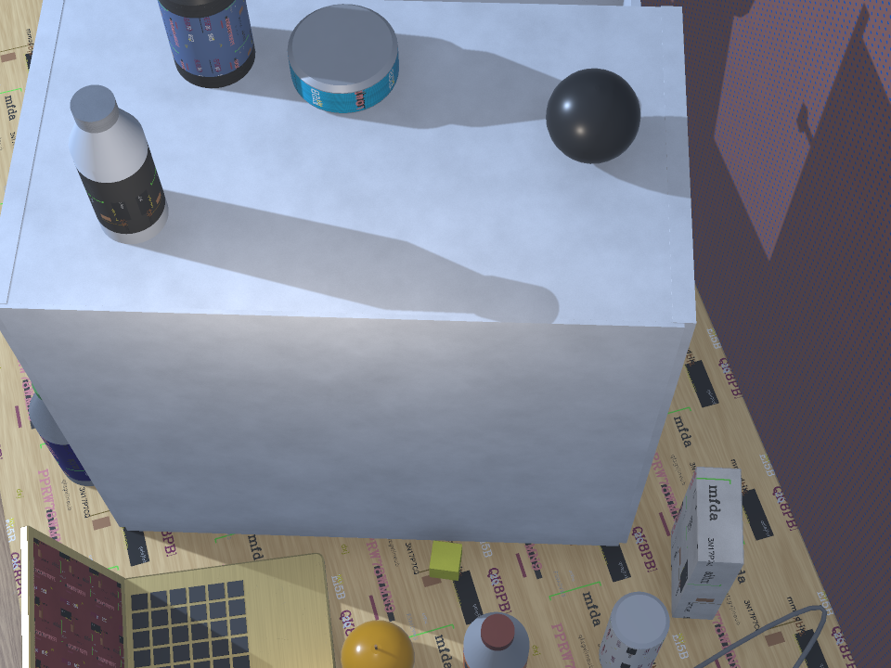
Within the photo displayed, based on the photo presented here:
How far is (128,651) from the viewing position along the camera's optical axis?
1.447 meters

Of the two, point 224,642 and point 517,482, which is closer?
point 517,482

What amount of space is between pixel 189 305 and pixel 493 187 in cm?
24.3

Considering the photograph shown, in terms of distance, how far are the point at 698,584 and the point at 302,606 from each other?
389 millimetres

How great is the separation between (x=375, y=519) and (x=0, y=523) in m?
0.955

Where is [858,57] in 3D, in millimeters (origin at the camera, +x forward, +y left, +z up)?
(1382, -384, 257)

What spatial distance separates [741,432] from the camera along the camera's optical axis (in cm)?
155.9

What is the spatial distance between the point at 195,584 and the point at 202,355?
0.415 metres

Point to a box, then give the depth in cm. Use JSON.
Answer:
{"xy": [706, 543], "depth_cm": 131.7}

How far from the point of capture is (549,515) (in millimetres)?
1430

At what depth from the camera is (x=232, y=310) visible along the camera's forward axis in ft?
3.530

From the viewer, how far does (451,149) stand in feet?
3.730

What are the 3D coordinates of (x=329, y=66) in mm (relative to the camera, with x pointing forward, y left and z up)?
(1130, 89, 203)

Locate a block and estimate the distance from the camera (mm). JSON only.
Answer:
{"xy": [445, 560], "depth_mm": 1468}

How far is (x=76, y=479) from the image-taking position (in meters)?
1.522

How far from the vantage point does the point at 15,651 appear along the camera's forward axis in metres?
2.115

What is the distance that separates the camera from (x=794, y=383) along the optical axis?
1.780m

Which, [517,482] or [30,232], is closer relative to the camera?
[30,232]

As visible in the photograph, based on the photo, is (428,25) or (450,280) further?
(428,25)
